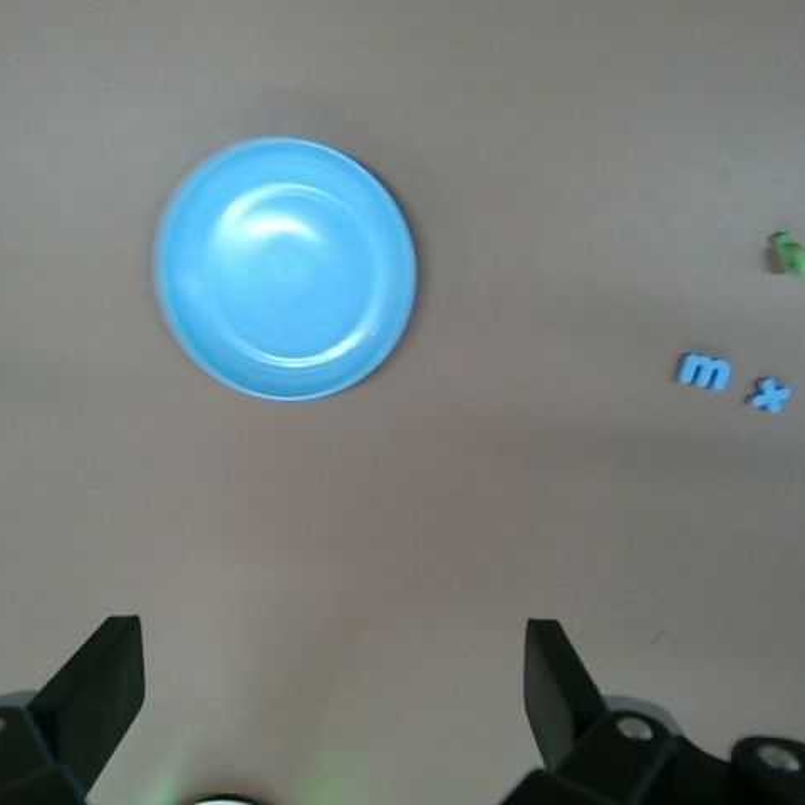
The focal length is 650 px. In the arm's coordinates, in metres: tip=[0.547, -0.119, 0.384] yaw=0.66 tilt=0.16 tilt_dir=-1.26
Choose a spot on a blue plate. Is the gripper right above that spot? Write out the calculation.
Blue plate: at (289, 275)
Going straight down, the gripper lands at: (386, 376)
Error right in the picture ≈ -0.077 m
Error up in the picture ≈ 0.084 m
Picture right, in the arm's axes = (cos(yaw), sin(yaw)) = (cos(0.66), sin(0.66)) = (0.790, 0.613)
Picture up, in the arm's axes = (-sin(yaw), cos(yaw)) = (-0.613, 0.790)
Move = error right · picture right + error up · picture up = -0.077 · (0.790, 0.613) + 0.084 · (-0.613, 0.790) = (-0.112, 0.019) m
Target = tip + move = (0.547, -0.119) + (-0.112, 0.019) = (0.435, -0.100) m
Length of the move = √((-0.112)² + 0.019²) = 0.114 m
Lined up (within 0.02 m)? 0.114 ≥ 0.02, so no
